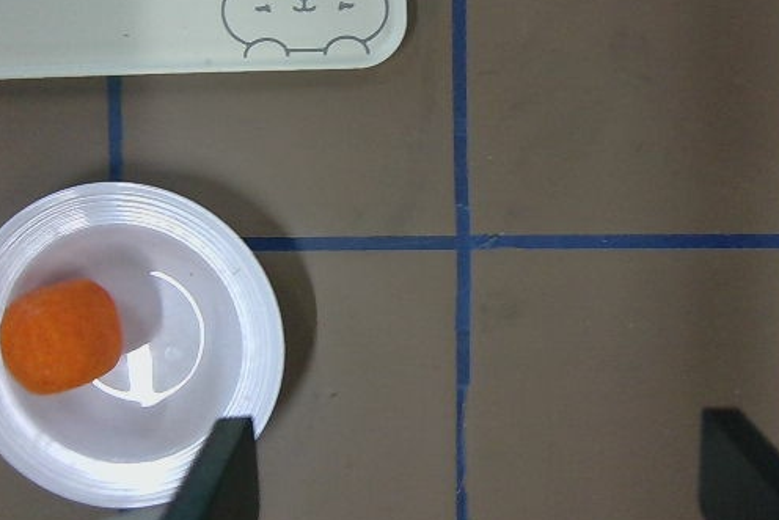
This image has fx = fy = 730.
Quick one: is the white round plate at column 113, row 440 leftward of the tool tip? Yes.
Quick one: is the orange at column 62, row 333 leftward of the tool tip? Yes.
How far into the scene is the orange at column 62, row 333, counting from the camera in cm? 45.7
Would moving the gripper 40 centimetres in its pointing direction leave it still before the white round plate at column 113, row 440? No.
